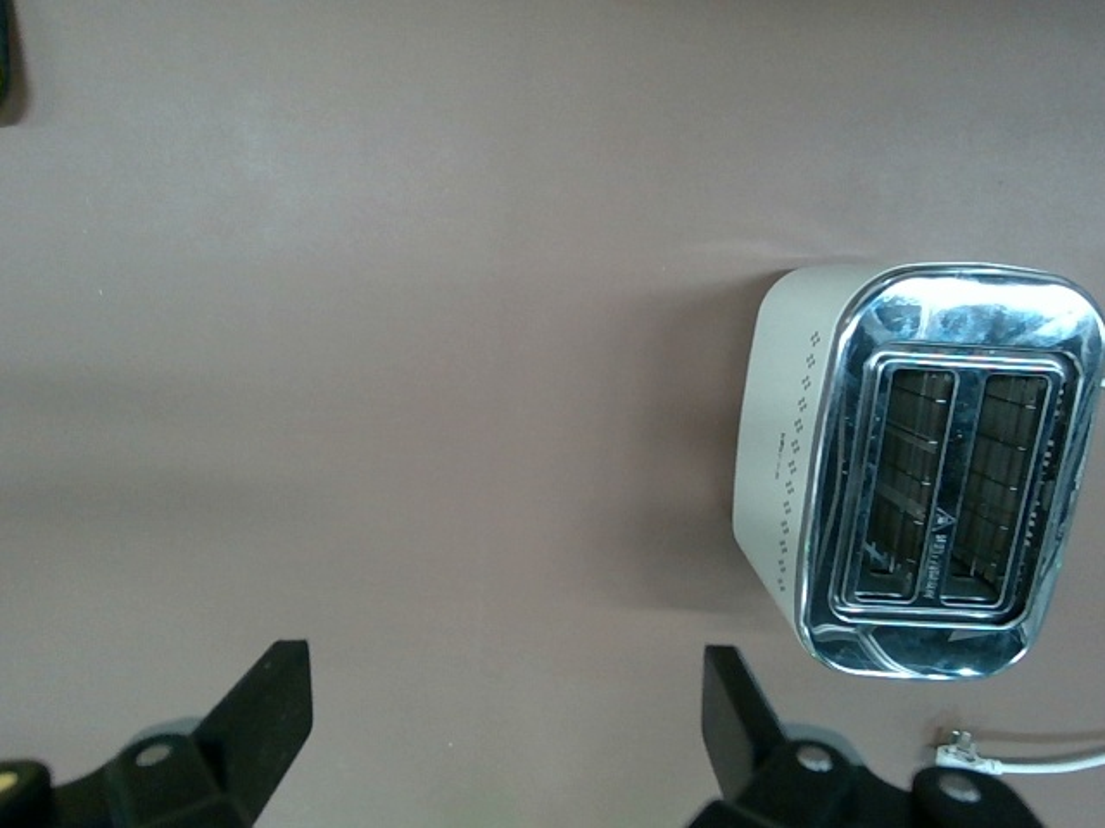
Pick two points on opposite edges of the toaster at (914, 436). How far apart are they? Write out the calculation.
True size ≈ 24.6 cm
Edges: (874, 675), (943, 265)
Apparent size = √((943 - 874)² + (675 - 265)²) = 416 px
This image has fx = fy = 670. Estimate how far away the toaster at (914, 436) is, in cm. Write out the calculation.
Distance = focal length · true size / apparent size = 670 · 24.6 / 416 = 39.6 cm
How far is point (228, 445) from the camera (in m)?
0.56
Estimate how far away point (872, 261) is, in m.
0.53
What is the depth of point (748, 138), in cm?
50.6
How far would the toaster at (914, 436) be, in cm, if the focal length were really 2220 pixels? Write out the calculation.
Distance = focal length · true size / apparent size = 2220 · 24.6 / 416 = 131.3 cm
